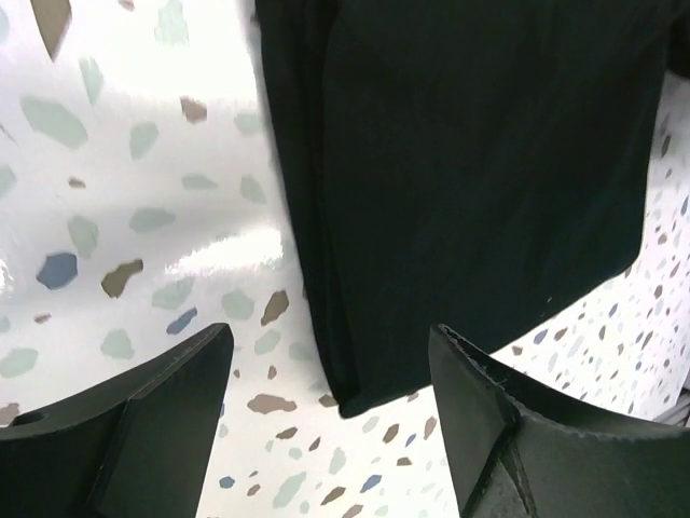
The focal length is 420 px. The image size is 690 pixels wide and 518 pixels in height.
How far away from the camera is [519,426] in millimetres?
72

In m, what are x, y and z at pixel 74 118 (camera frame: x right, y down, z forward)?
(-0.099, -0.052, 0.149)

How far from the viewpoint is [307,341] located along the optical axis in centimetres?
23.5

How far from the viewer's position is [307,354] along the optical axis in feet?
0.78

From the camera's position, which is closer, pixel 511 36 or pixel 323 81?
pixel 323 81

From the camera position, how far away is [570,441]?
5.6cm

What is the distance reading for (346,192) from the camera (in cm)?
20.6

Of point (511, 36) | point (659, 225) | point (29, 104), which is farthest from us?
point (659, 225)

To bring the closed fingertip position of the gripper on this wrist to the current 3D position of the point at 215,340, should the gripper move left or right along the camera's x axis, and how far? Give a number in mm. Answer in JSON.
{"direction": "left", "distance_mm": 33}

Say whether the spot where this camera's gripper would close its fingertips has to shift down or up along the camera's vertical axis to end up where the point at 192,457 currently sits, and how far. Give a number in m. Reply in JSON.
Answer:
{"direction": "down", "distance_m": 0.027}

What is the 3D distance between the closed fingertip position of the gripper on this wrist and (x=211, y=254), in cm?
7.5

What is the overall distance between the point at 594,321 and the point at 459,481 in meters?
0.37

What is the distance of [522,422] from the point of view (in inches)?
2.80

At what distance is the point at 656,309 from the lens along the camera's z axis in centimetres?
49.1

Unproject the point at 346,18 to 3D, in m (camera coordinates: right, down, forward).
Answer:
(-0.002, -0.102, 0.175)

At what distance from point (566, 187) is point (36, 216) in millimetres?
302

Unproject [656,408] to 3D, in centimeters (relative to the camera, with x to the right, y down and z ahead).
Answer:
(44.7, 21.4, 61.0)

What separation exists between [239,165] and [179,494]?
0.426ft

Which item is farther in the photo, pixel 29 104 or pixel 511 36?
pixel 511 36

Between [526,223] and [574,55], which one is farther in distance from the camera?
[526,223]

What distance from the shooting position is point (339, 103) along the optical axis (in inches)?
7.41

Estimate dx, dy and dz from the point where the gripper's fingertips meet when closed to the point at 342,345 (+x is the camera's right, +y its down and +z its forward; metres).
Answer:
(0.003, 0.022, 0.084)

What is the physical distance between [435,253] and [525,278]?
0.317 feet

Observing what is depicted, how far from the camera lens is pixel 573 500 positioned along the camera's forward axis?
2.30 inches

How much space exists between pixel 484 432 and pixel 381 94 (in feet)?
0.52

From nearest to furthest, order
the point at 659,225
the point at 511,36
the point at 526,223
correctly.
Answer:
the point at 511,36 < the point at 526,223 < the point at 659,225

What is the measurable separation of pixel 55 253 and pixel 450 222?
191 millimetres
